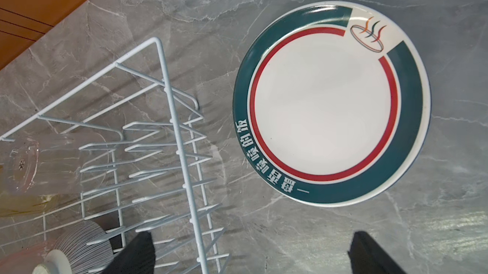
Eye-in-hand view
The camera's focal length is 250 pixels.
Question: Would lifting the plate at column 332, row 96 straight up in the picture leave it on the left side of the image?
Answer: No.

Question: In a per-half count of items, which half's total, left or right, does the dish rack at column 154, row 194 not add to?
Answer: Right.

